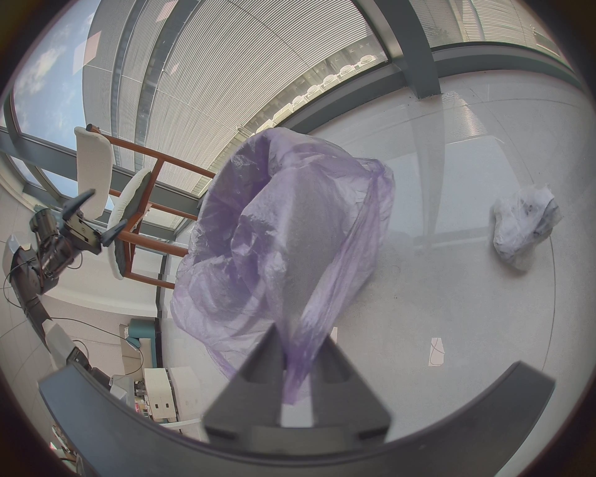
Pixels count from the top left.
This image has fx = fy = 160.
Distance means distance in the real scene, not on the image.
Please give distance of point (218, 216) from point (227, 115). Approx. 54.7 centimetres
What's the camera's distance to point (218, 216)? Approx. 19.3 centimetres
Give me the difference in range between point (319, 133) and point (385, 338), the first being farther. Approx. 21.9 centimetres
How far from point (319, 133) is point (278, 107)? Approx. 19.1 centimetres
